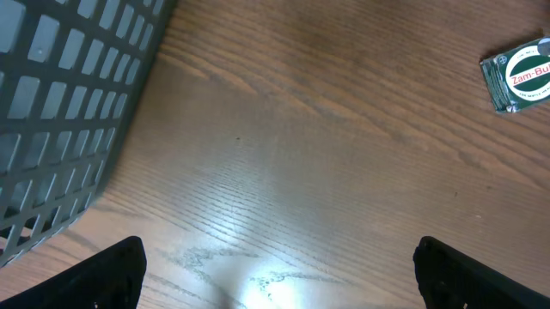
Is the green Zam-Buk box near <516, 69> inside 20 cm of the manipulator's finger tips? Answer yes or no.
no
